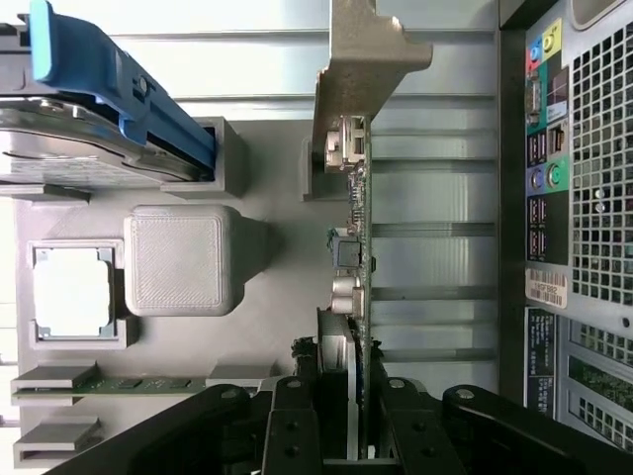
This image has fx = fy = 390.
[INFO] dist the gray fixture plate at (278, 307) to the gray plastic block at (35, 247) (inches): 6
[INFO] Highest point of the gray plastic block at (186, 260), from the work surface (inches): 6
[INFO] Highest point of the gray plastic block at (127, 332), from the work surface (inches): 1
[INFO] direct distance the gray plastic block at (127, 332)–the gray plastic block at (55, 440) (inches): 3
